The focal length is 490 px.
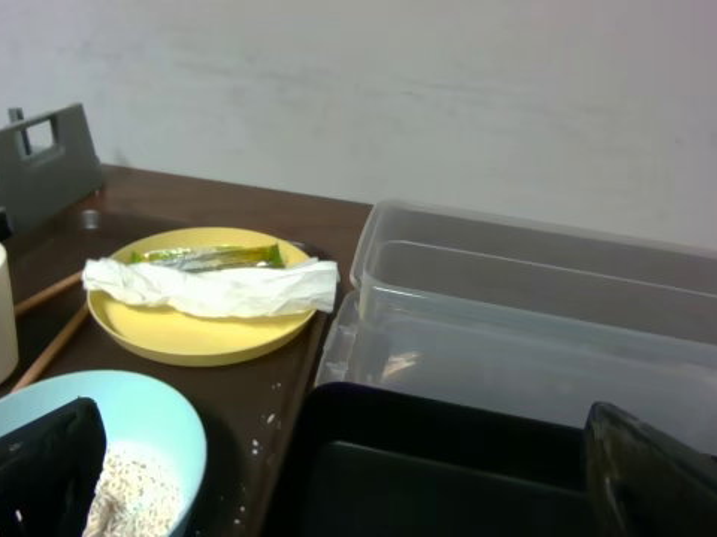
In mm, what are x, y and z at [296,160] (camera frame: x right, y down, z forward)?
(-77, -134, 598)

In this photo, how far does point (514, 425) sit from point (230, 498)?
16.0 centimetres

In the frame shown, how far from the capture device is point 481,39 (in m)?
0.51

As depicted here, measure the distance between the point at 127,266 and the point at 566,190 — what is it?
474mm

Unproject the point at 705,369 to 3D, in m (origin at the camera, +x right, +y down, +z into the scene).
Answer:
(0.271, 0.079, 0.389)

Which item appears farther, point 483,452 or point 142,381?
point 483,452

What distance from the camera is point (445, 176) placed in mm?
582

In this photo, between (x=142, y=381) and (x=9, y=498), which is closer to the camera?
(x=9, y=498)

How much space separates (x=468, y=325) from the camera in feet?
1.34

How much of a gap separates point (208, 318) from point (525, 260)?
25.3 centimetres

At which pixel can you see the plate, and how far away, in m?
(199, 316), 0.376 m

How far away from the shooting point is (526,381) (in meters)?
0.36

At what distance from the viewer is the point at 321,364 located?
0.35 metres

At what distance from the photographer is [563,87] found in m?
0.52

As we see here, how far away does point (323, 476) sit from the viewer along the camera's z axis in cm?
27.2

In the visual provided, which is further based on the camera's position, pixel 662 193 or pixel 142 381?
pixel 662 193

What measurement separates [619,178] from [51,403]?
57.5cm

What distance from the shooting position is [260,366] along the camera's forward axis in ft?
1.12
